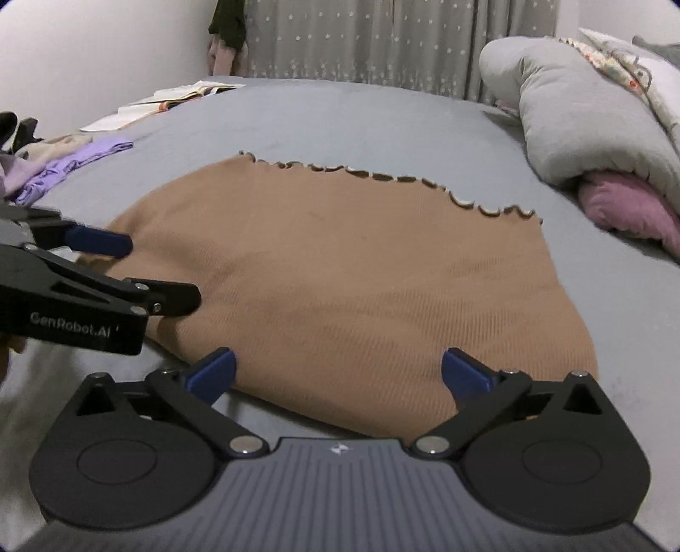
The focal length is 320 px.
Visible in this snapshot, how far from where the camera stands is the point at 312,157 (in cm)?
41.6

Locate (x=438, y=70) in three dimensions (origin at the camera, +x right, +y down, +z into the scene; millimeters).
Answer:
(674, -1451, 1799)

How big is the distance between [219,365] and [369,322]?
0.08 meters

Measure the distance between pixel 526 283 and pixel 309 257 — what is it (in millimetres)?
153

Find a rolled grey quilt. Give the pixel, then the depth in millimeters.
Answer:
(586, 114), 331 millimeters

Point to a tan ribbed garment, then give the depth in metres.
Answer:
(340, 263), 0.208 metres

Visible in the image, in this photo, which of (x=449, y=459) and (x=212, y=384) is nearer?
(x=449, y=459)

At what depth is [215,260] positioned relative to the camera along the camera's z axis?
191mm

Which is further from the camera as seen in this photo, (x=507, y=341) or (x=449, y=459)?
(x=507, y=341)

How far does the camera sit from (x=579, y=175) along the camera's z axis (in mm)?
380

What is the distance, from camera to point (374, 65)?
1878 millimetres

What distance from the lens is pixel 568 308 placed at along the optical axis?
168 mm

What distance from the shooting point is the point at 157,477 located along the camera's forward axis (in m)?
0.04

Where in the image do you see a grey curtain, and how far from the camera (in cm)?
(382,38), 172.8 cm

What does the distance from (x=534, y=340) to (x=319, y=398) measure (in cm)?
11.7

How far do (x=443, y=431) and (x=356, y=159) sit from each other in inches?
16.04

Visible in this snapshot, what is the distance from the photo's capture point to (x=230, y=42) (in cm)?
173.9

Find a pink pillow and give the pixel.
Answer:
(628, 204)

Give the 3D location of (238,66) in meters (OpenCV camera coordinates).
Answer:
(-0.804, -1.644, 1.959)

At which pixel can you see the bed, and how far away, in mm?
[361,114], 660 mm

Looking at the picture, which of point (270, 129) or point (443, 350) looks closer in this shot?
point (443, 350)

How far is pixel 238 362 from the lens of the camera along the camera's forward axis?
5.77 inches
